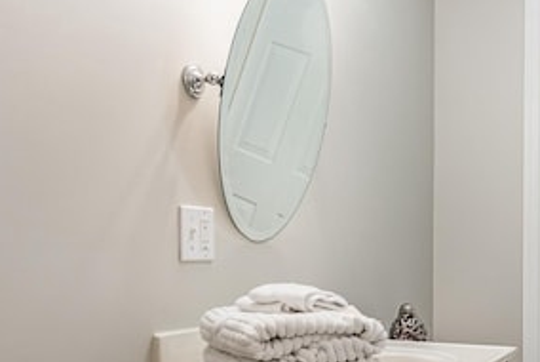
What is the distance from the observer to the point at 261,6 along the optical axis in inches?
64.3

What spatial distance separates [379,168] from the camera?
226 centimetres

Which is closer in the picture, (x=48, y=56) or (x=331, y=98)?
(x=48, y=56)

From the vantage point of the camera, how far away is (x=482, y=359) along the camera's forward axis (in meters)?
1.52

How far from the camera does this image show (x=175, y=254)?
1.36 metres

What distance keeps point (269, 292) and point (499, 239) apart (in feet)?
5.39

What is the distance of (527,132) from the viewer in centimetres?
258

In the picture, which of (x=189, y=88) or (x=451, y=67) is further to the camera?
(x=451, y=67)

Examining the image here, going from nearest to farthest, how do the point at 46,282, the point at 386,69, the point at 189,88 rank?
the point at 46,282
the point at 189,88
the point at 386,69

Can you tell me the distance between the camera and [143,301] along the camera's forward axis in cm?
127

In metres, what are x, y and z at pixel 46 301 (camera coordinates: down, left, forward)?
(0.19, 0.34, 1.08)

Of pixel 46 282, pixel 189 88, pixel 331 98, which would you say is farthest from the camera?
pixel 331 98

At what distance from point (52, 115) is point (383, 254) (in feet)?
4.62

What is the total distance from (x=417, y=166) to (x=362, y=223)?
0.58m

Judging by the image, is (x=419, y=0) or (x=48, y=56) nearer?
(x=48, y=56)

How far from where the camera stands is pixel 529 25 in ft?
8.58

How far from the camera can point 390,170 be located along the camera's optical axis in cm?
236

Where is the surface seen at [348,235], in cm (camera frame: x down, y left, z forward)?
(17, -24, 204)

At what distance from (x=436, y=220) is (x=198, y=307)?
1576 millimetres

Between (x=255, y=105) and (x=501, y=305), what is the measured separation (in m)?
1.50

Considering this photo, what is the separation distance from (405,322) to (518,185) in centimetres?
83

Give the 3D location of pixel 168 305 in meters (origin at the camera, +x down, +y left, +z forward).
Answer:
(0.25, 0.20, 1.33)

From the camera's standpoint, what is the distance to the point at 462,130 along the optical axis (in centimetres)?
273
